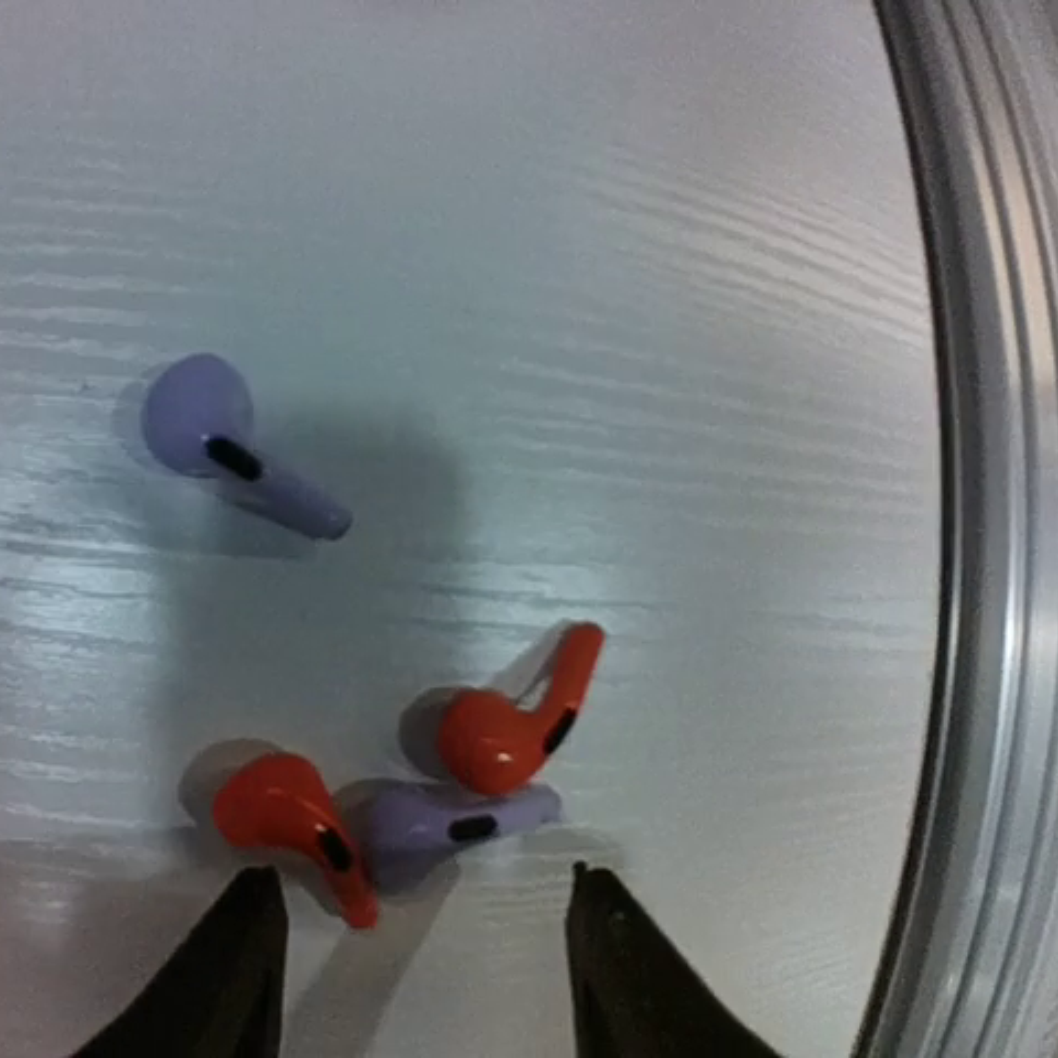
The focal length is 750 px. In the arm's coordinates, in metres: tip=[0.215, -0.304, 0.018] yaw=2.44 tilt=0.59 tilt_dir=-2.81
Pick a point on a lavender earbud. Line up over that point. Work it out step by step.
Lavender earbud: pixel (441, 823)
Going straight down, the gripper lands at: (405, 882)
Gap right in the image ~ 0.003 m
Gap up in the image ~ 0.010 m
Image right, in the arm's axes = (cos(yaw), sin(yaw)) = (cos(2.44), sin(2.44)) = (-0.764, 0.645)
Image up, in the arm's axes = (-sin(yaw), cos(yaw)) = (-0.645, -0.764)
Move = gap right * image right + gap up * image up = 0.003 * (-0.764, 0.645) + 0.010 * (-0.645, -0.764) = (-0.009, -0.006) m
Goal = tip + move = (0.215, -0.304) + (-0.009, -0.006) = (0.206, -0.310) m
Distance to move = sqrt((-0.009)**2 + (-0.006)**2) = 0.011 m
Lined up already (within 0.02 m)? 0.011 < 0.02, so yes
